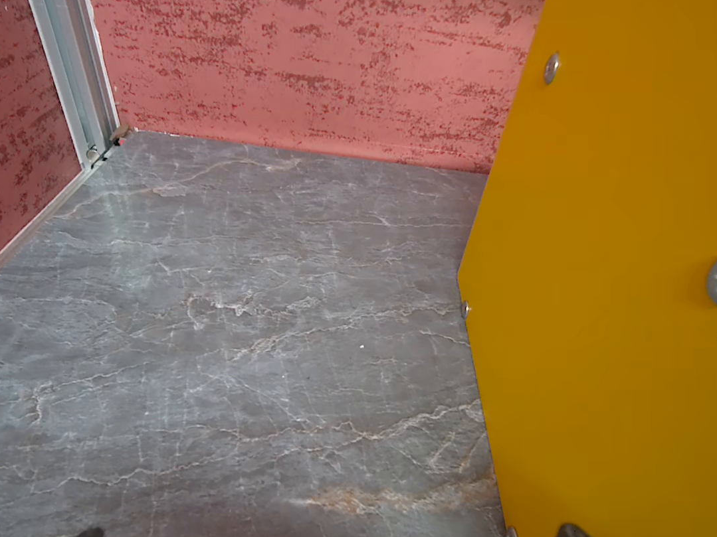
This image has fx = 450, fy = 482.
**Question:** Tell me the distance between the surface at (359, 522) and the surface at (620, 446).
[A] 110 mm [B] 58 mm
**Answer:** A

**Question:** What's the distance from my viewpoint to the surface at (219, 350)?
[A] 245 mm [B] 742 mm [C] 1291 mm [D] 426 mm
**Answer:** A

**Question:** Would you say the surface at (432, 192) is behind the surface at (185, 391), depth-wise, from the camera's view?
[A] No [B] Yes
**Answer:** B

**Question:** what depth is the surface at (620, 446) at
[A] 62 mm [B] 250 mm [C] 125 mm
**Answer:** C

